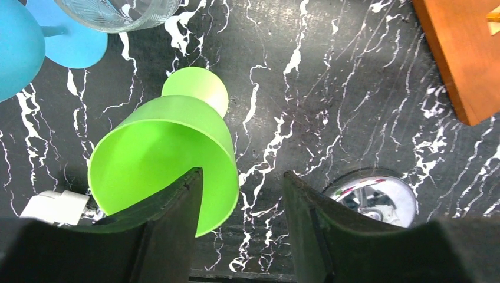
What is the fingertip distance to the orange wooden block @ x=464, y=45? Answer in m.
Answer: 0.286
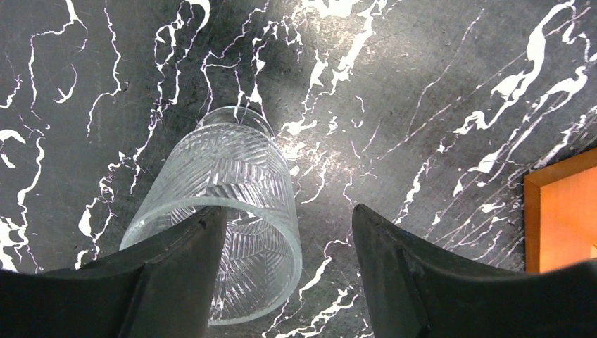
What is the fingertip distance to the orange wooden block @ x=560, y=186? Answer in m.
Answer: 0.228
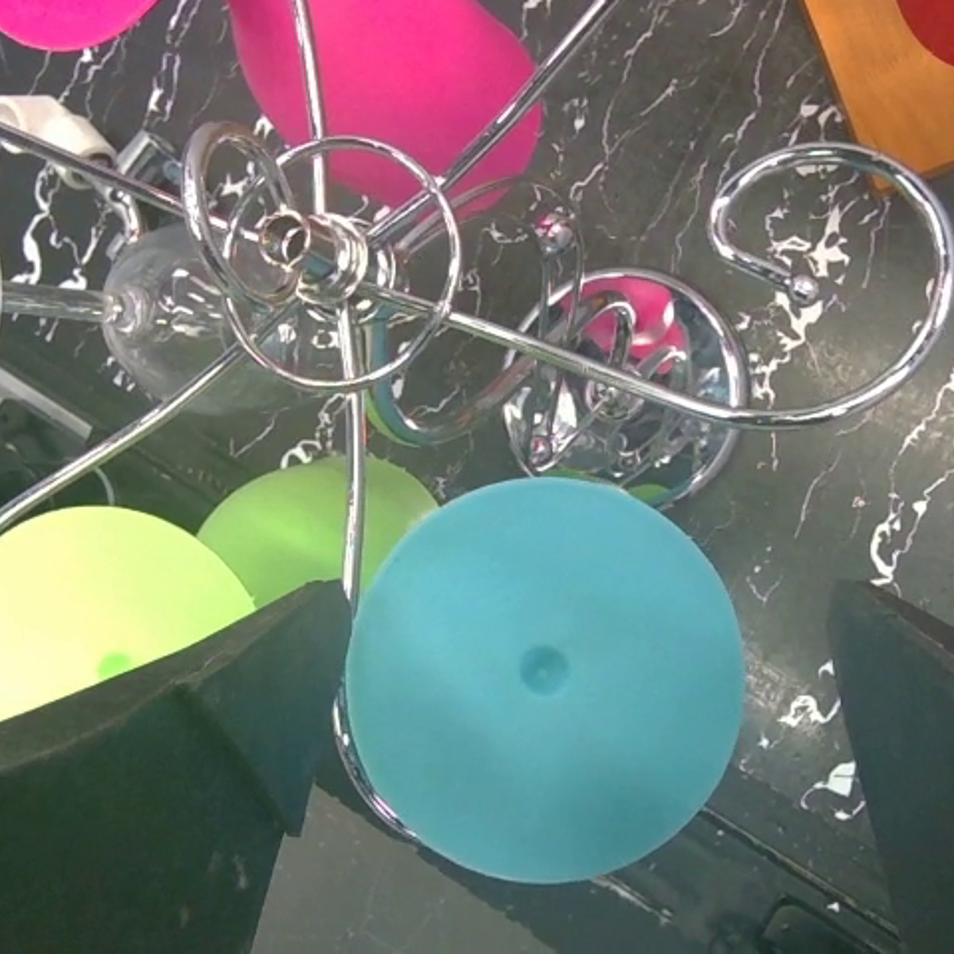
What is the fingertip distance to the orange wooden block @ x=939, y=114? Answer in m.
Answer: 0.402
